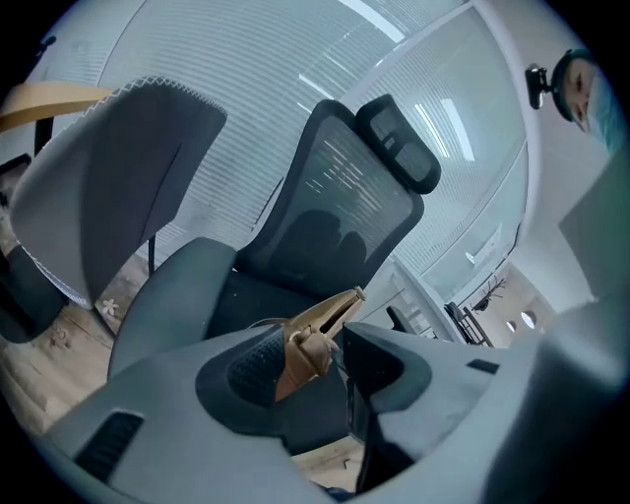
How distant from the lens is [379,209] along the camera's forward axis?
1.509ft

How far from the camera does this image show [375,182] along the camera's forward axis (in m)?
0.42

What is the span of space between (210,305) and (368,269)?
50.6 centimetres

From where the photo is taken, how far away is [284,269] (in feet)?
1.45

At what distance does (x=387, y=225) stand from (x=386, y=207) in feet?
0.22

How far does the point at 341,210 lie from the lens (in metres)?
0.42

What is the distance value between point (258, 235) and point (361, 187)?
32.6cm

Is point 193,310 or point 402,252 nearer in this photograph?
point 193,310

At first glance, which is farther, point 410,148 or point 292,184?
point 410,148

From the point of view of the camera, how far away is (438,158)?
49.9 centimetres

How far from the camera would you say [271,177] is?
0.49 metres

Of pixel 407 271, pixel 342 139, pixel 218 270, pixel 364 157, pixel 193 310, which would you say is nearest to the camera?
pixel 193 310

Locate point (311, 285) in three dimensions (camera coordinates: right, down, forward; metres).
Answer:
(-0.013, 0.119, 0.504)

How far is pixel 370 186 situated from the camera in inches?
16.66

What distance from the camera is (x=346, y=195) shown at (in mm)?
407

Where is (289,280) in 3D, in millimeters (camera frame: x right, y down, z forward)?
(-82, 92, 470)

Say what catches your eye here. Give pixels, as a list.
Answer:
- bag [331, 314]

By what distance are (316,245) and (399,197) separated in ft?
1.12
